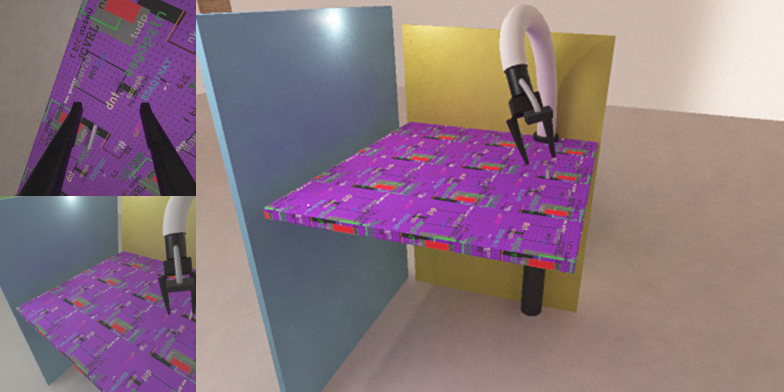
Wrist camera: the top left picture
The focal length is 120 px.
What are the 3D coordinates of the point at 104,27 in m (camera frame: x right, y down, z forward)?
(0.011, -0.114, 0.185)

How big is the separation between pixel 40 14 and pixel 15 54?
465mm

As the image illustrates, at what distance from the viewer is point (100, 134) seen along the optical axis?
0.768 feet

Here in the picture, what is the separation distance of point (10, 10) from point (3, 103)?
97.8 centimetres

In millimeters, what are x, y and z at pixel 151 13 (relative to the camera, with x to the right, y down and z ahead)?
(78, -121, 159)

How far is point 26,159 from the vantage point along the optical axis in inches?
62.09

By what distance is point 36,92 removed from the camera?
126.1cm

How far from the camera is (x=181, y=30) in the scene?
151mm

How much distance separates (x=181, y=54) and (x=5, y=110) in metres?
1.799

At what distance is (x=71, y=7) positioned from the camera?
0.941m

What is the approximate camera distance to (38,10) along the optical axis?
1.039 metres

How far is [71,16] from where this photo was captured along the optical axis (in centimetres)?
95.7

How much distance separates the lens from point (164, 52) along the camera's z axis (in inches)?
6.45

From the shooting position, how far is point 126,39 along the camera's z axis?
17.8 cm

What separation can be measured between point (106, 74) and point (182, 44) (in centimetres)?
12.2

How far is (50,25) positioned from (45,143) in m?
1.083

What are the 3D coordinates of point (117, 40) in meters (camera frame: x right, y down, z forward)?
(0.033, -0.092, 0.182)
